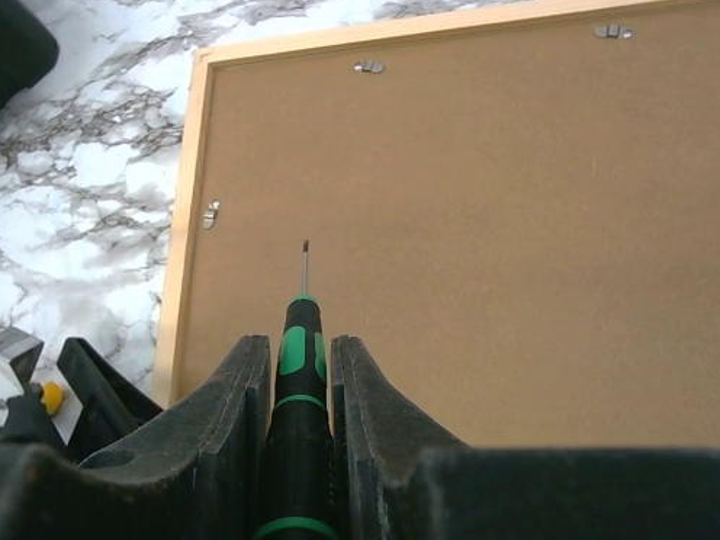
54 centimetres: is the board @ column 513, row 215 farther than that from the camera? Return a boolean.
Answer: false
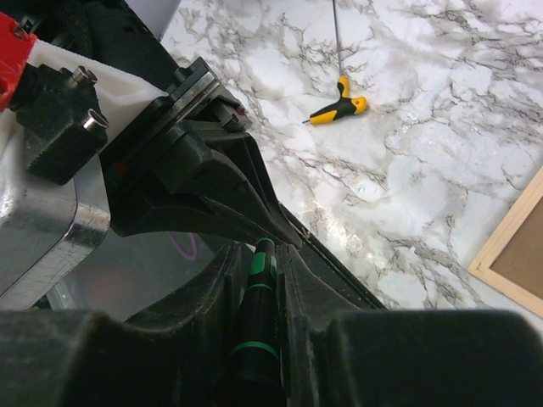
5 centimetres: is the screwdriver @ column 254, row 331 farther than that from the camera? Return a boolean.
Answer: true
